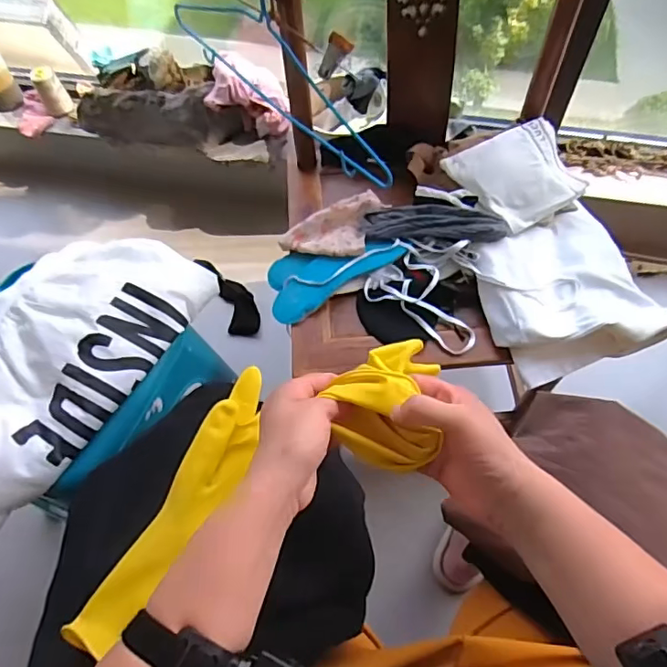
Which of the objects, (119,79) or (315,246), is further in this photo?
(119,79)

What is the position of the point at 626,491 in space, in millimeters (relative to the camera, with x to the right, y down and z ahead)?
(275, 148, 494)

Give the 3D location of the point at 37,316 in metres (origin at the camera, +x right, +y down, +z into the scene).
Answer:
(-0.367, -0.021, 0.663)

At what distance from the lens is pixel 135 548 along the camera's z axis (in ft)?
1.560

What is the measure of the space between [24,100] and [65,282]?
945 millimetres

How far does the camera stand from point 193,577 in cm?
34.4

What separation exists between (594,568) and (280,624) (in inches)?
10.08

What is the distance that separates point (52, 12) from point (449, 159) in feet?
3.995

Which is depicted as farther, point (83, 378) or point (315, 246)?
point (315, 246)

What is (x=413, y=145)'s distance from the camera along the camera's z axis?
0.865m

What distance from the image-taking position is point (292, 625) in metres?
0.446

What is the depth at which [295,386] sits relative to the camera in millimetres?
441

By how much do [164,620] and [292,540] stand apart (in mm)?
168

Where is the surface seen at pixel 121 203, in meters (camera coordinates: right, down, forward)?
(-0.543, -0.333, 1.364)

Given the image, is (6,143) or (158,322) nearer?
(158,322)

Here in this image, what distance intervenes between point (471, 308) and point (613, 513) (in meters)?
0.354

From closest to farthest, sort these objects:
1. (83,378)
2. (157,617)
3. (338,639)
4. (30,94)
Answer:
(157,617), (338,639), (83,378), (30,94)

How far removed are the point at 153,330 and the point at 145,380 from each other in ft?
0.215

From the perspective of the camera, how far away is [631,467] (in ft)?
1.667

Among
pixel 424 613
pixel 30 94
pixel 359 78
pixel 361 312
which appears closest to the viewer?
pixel 361 312

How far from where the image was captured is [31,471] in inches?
23.95

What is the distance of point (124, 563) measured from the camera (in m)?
0.471

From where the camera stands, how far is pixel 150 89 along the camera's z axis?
1.136 m
